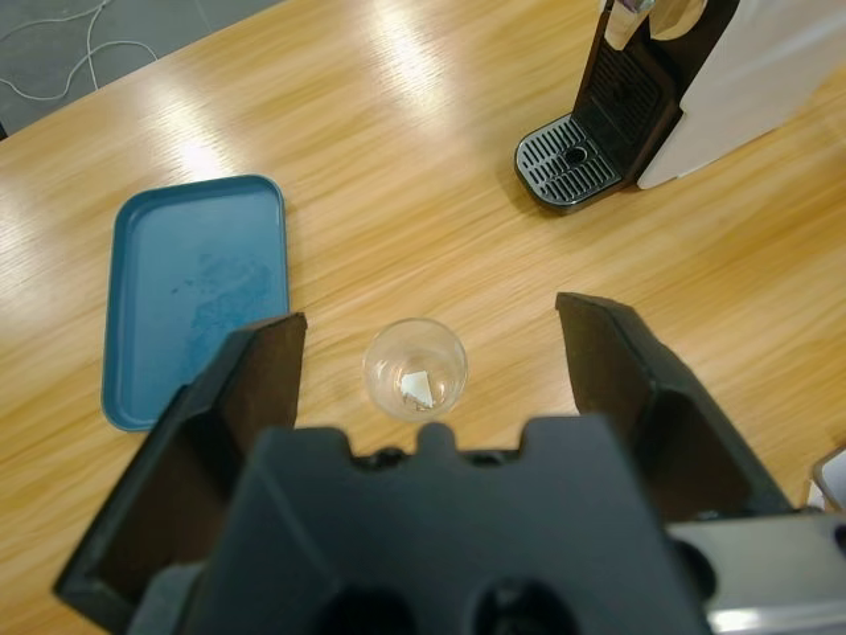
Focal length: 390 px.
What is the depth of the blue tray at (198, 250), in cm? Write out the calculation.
Actual size ~ 17.2 cm
Edges: (109, 303), (287, 303)
Size in pixels = 287 - 109 = 178 px
Depth = focal length * actual size / size in pixels = 390 * 17.2 / 178 = 37.7 cm
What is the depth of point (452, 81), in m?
0.42
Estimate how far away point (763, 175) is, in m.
0.37
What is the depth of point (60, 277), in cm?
39.1
